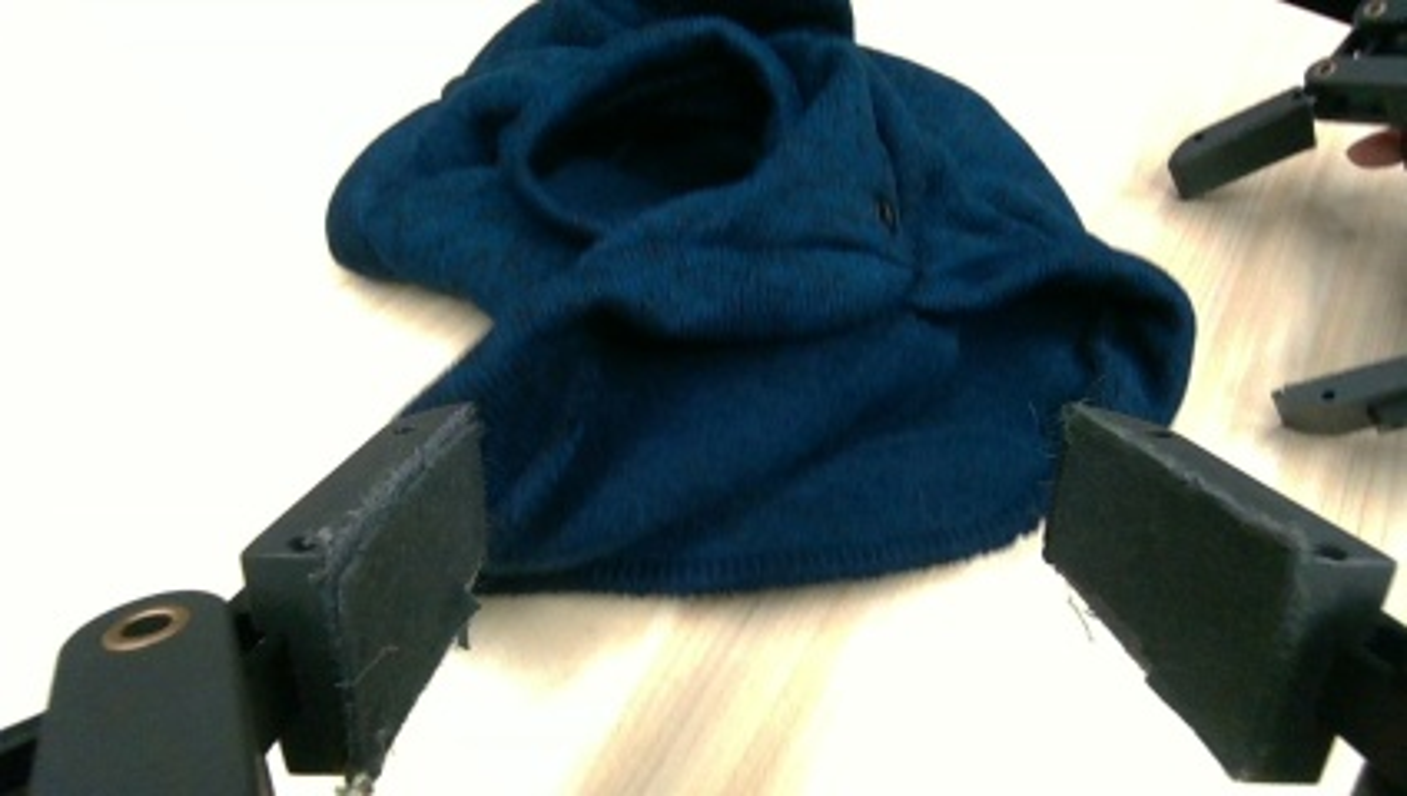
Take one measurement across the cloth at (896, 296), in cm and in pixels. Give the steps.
Actual span ≈ 20.2 cm
Edges: (459, 296), (1186, 296)
Span in pixels = 1186 − 459 = 727 px
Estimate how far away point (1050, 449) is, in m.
0.187
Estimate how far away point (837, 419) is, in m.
0.175
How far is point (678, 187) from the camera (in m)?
0.208
